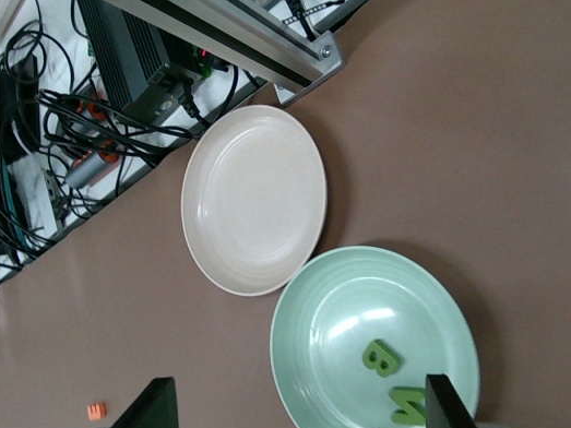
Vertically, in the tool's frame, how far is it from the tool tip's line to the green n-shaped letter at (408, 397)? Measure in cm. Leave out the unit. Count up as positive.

-10.7

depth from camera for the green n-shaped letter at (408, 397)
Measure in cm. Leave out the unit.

35.8

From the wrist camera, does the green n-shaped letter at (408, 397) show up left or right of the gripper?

right

